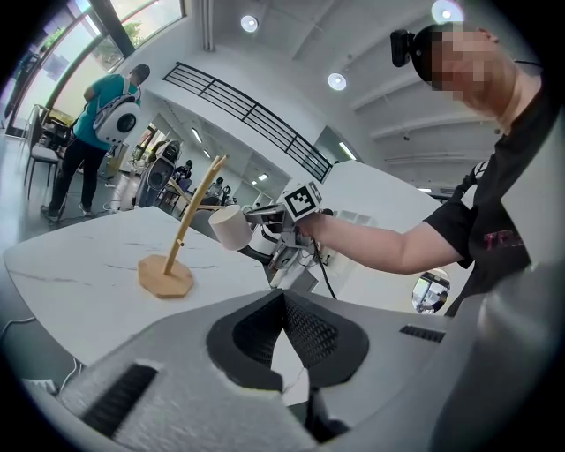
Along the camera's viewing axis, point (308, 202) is 27cm out.
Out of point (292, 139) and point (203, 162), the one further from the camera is point (203, 162).
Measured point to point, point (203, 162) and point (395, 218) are 610cm apart.
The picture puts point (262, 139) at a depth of 324cm.
